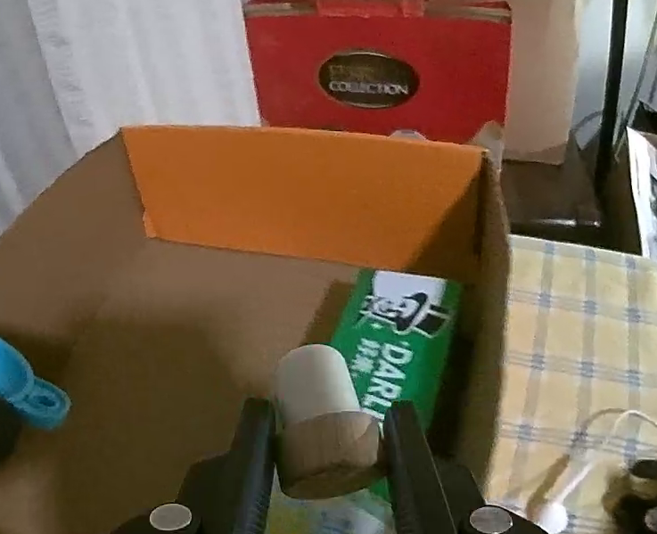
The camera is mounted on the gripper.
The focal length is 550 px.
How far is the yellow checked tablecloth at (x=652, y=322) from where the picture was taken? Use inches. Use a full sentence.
The yellow checked tablecloth at (x=652, y=322) appears at a camera distance of 11.5 in.
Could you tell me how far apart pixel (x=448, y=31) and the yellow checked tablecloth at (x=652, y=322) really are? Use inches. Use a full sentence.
Taking depth into account, pixel (x=448, y=31) and the yellow checked tablecloth at (x=652, y=322) are 14.9 in apart.
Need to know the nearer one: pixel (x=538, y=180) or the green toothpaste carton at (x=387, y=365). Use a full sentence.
Between pixel (x=538, y=180) and the green toothpaste carton at (x=387, y=365), the one more in the foreground is the green toothpaste carton at (x=387, y=365).
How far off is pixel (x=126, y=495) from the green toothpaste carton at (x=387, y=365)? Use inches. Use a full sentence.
distance from the green toothpaste carton at (x=387, y=365) to pixel (x=126, y=495) is roughly 5.8 in
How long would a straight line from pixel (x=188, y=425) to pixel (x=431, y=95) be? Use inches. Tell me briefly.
Going straight from pixel (x=188, y=425) to pixel (x=431, y=95) covers 18.2 in.
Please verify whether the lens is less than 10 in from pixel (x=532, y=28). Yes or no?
no
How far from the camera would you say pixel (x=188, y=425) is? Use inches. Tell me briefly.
The camera is separated from pixel (x=188, y=425) by 10.8 in.
